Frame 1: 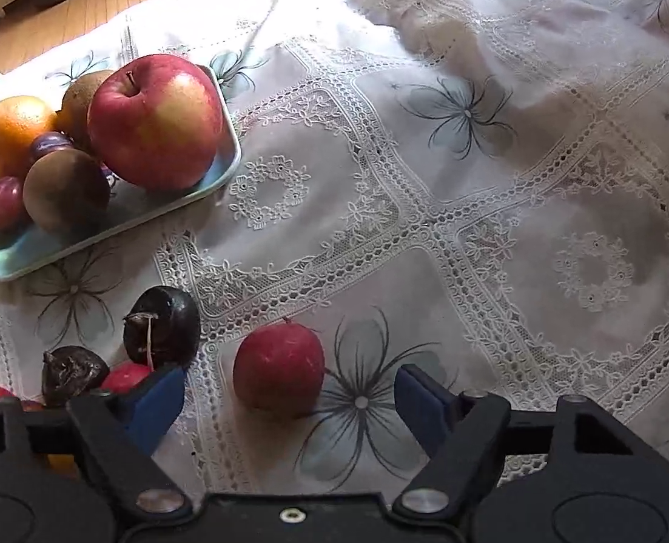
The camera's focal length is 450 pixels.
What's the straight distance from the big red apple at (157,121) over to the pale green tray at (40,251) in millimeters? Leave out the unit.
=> 127
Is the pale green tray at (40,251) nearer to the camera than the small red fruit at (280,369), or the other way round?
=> small red fruit
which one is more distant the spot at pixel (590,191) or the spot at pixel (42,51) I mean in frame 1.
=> spot at pixel (42,51)
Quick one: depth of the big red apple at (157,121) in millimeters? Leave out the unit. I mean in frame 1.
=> 200
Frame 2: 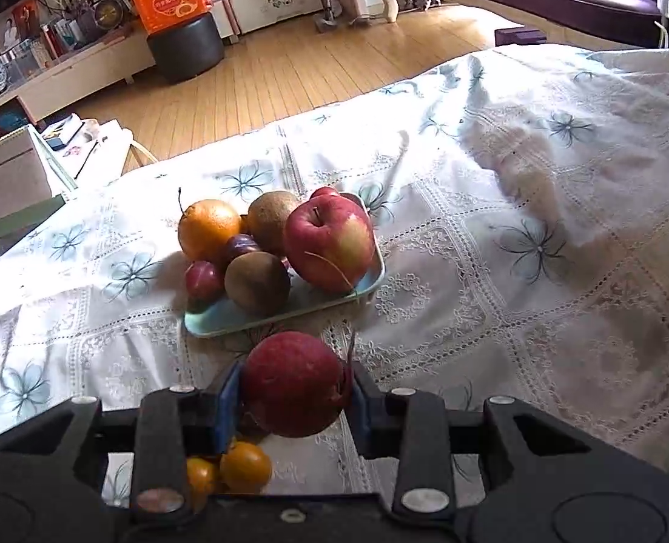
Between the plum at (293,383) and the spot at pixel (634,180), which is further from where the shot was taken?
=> spot at pixel (634,180)
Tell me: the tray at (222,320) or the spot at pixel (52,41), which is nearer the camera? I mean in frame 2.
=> tray at (222,320)
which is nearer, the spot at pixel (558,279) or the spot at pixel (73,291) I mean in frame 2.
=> spot at pixel (558,279)
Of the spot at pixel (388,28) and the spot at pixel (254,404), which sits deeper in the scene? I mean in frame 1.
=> spot at pixel (388,28)
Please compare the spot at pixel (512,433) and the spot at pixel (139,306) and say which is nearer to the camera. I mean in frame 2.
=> spot at pixel (512,433)
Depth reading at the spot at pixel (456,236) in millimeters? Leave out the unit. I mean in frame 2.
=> 388
